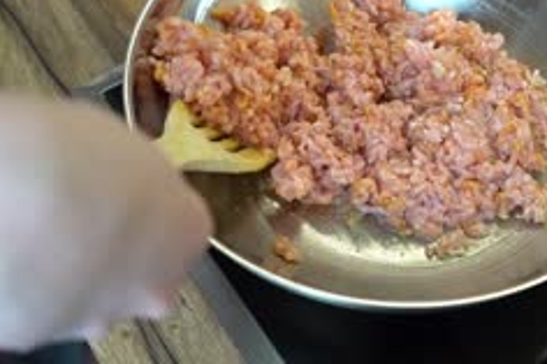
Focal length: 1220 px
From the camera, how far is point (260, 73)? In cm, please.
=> 62.7 centimetres.
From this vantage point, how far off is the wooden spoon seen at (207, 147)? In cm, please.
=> 59.1 centimetres.
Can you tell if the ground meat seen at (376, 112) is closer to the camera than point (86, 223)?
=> No.
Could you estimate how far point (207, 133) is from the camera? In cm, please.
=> 59.8 centimetres.
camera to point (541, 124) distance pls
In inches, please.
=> 25.0 inches.
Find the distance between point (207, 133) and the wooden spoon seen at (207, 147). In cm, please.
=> 1.0 centimetres.
